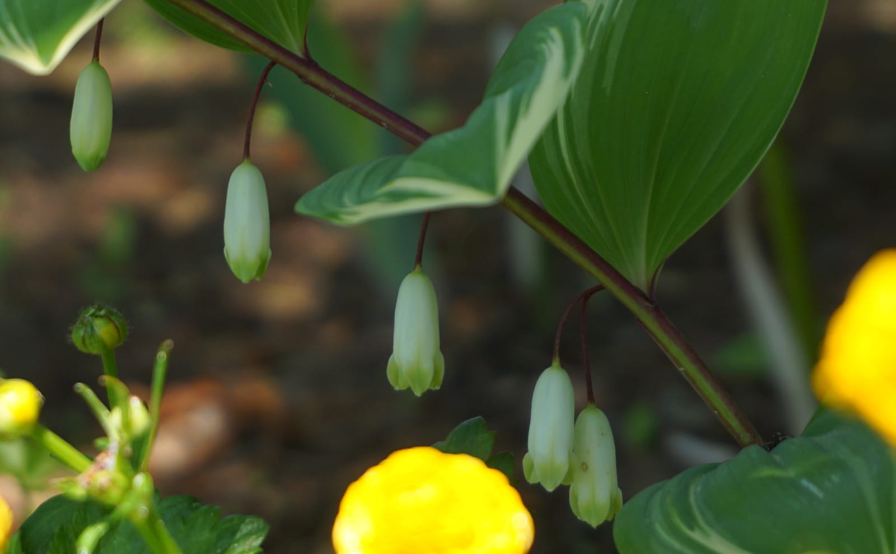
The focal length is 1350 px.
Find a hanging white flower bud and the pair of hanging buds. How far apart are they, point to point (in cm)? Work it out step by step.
Hanging white flower bud: at (550, 429), depth ≈ 22.8 cm
Pair of hanging buds: at (573, 449), depth ≈ 23.3 cm
Gap in the image plane ≈ 0.6 cm
Depth gap = 23.3 - 22.8 = 0.5 cm
Total distance = sqrt(gap in the image plane^2 + depth gap^2) = sqrt(0.6^2 + 0.5^2) = 0.8 cm
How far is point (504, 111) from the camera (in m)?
0.183
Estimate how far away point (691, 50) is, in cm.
22.4
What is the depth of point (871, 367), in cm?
20.4
